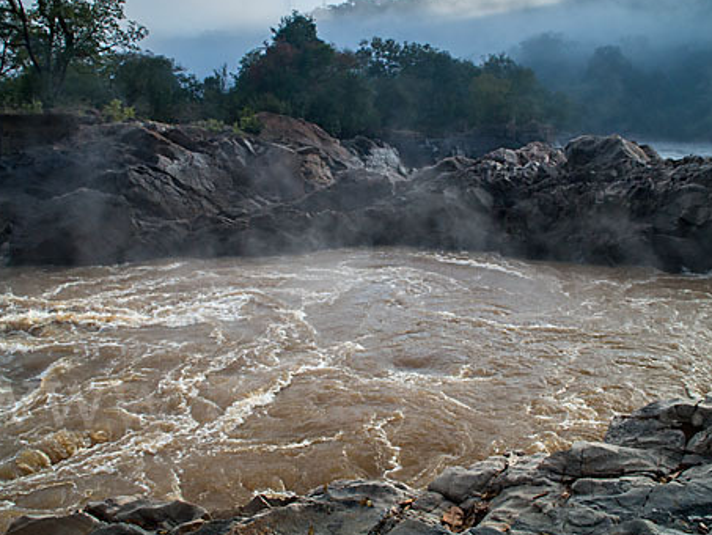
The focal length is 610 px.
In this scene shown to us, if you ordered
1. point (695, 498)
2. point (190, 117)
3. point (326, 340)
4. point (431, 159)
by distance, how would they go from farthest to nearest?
1. point (431, 159)
2. point (190, 117)
3. point (326, 340)
4. point (695, 498)

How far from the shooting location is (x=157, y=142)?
17480 mm

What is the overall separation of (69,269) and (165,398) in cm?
814

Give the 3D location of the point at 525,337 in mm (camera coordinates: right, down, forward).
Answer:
(2446, 1006, 8613)

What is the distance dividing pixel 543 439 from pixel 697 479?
2550 millimetres

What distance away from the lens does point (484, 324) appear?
366 inches

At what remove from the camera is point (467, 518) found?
3350 mm

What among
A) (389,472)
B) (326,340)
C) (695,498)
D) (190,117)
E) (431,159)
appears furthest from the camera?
(431,159)

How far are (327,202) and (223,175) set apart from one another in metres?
3.32

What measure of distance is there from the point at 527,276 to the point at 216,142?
10.8 metres

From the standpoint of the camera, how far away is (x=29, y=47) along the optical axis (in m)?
22.2

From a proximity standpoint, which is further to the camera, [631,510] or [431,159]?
[431,159]

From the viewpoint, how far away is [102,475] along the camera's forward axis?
5.23 m

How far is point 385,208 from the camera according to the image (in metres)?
16.3

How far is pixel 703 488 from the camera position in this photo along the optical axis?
294cm

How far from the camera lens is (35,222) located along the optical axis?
14.2 metres

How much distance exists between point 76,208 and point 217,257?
3.38m

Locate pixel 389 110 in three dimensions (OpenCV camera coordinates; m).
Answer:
(2.35, -11.04, 42.72)

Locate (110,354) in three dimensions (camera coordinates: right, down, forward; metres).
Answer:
(-3.21, 1.14, 8.12)

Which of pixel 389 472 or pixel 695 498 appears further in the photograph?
pixel 389 472

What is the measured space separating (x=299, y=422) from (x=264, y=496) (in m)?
2.36

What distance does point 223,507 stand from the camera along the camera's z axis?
4.77 metres

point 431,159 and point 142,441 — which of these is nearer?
point 142,441
